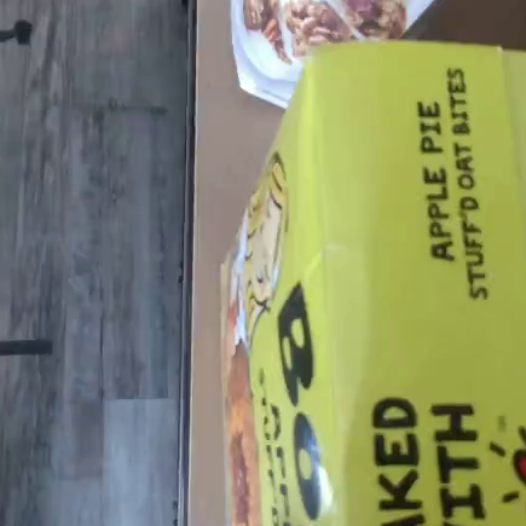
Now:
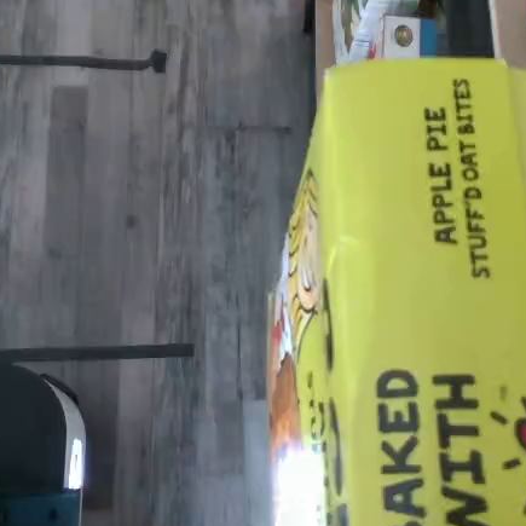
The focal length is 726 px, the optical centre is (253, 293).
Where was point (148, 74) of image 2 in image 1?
[11, 46]
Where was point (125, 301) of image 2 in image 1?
out of view
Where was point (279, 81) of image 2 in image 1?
[154, 57]
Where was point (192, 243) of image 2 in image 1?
[54, 231]
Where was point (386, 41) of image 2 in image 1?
hidden
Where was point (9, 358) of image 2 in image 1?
out of view
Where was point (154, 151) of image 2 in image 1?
[15, 130]
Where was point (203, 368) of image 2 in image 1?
[62, 365]
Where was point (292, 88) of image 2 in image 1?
[167, 65]
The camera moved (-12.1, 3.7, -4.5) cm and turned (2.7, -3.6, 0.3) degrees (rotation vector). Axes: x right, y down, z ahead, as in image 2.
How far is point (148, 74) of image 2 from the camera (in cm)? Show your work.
Match in image 1: (11, 46)
Lens distortion: small
With the camera's turn undone = (11, 46) rotated by (-2.7, 3.6, -0.3) degrees = (63, 89)
Parallax in x = 63 − 148 = -85 px
Pixels from centre = 63 − 253 = -190 px
Depth = (focal length × move right − pixels from centre × move ahead) ÷ parallax = (726 × (-12.1) − (-190) × (-4.5)) ÷ (-85) = (-8784.6 − 855) ÷ (-85) = -9639.6 ÷ (-85) = 113.4 cm
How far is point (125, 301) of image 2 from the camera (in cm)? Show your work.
Match in image 1: out of view, so can't triangulate
Depth ≈ 103.9 cm
